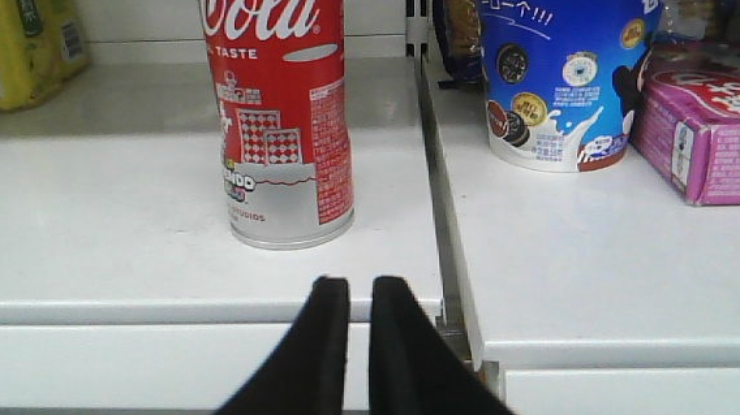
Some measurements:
* **the blue cup located at (558, 40) distance to camera:** 274 mm
* **the pink box located at (714, 125) forward distance from tips along the gripper's axis:** 139 mm
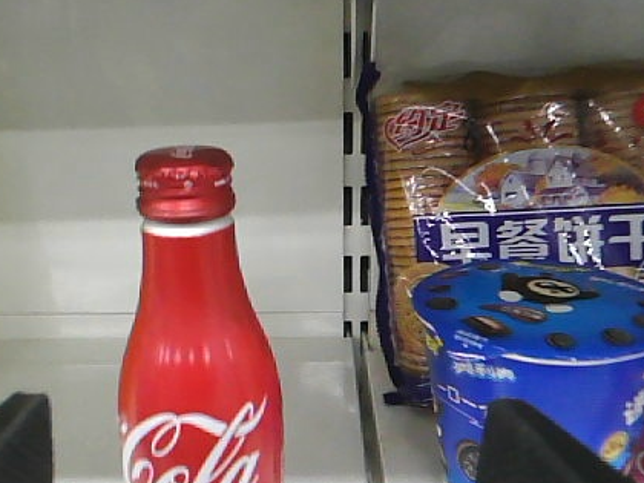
* **the biscuit pack located at (540, 223) distance to camera:** 404 mm
* **the blue cup located at (540, 362) forward distance from tips along the gripper's axis:** 127 mm
